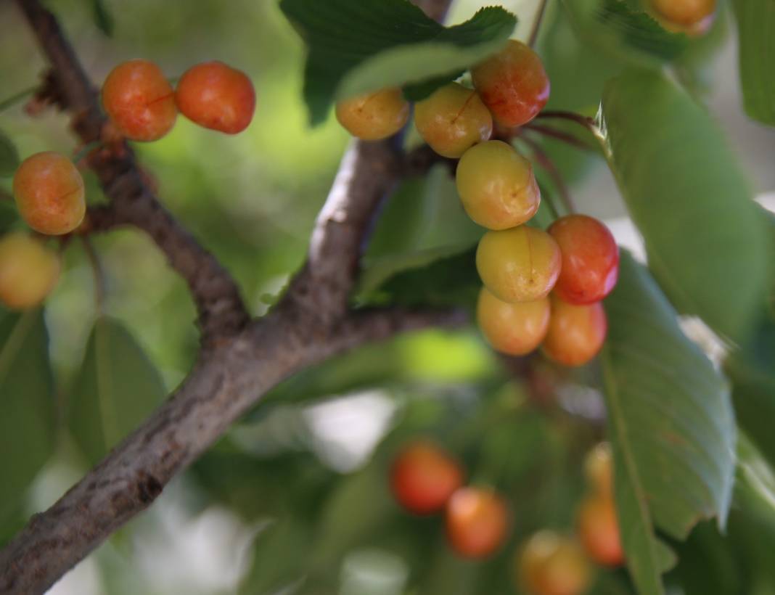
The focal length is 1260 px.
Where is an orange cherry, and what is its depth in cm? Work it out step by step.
Pixel: (139, 100)
Edges: (121, 64), (159, 138)
Size in the image = sqrt((159 - 121)^2 + (138 - 64)^2) = 83 px
Physical size: about 2.0 cm
Distance from the camera = focal length * physical size / size in the image = 1260 * 2.0 / 83 = 30.4 cm
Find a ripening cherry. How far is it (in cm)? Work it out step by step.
Pixel: (585, 259)
Edges: (579, 215), (591, 303)
Size in the image = sqrt((591 - 579)^2 + (303 - 215)^2) = 89 px
Physical size: about 2.0 cm
Distance from the camera = focal length * physical size / size in the image = 1260 * 2.0 / 89 = 28.3 cm
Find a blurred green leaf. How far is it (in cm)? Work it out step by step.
Pixel: (686, 201)
Edges: (628, 72), (744, 335)
Size in the image = sqrt((744 - 628)^2 + (335 - 72)^2) = 287 px
Physical size: about 5.7 cm
Distance from the camera = focal length * physical size / size in the image = 1260 * 5.7 / 287 = 25.0 cm
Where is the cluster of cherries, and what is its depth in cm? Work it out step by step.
Pixel: (509, 207)
Edges: (445, 87), (588, 361)
Size in the image = sqrt((588 - 445)^2 + (361 - 87)^2) = 309 px
Physical size: about 6.7 cm
Distance from the camera = focal length * physical size / size in the image = 1260 * 6.7 / 309 = 27.3 cm
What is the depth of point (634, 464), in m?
0.334
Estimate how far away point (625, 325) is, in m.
0.344
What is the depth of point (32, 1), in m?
0.335
